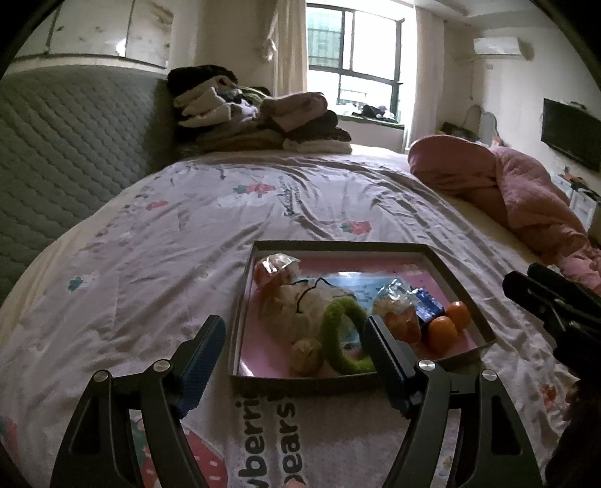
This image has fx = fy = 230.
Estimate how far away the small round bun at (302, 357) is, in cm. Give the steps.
Actual size ≈ 2.8 cm
Edges: (290, 357), (322, 357)
Apparent size = 322 - 290 = 32 px
Depth = focal length × actual size / apparent size = 230 × 2.8 / 32 = 20.1 cm
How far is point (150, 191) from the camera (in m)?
0.579
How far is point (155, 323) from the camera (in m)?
0.238
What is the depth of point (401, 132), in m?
2.485
